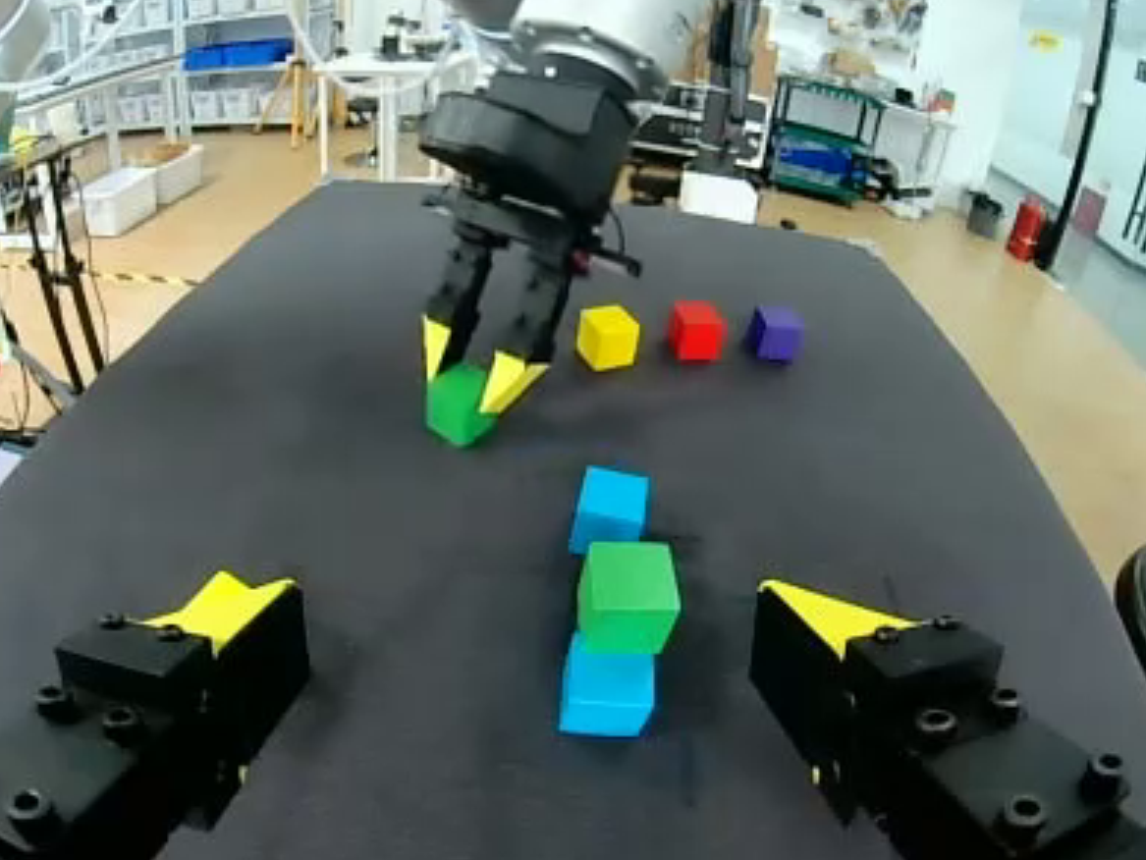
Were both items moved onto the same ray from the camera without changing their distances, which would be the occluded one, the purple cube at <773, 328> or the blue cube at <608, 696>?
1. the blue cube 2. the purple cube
2
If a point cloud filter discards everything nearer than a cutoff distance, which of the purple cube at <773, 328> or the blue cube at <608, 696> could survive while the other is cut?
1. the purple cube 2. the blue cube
1
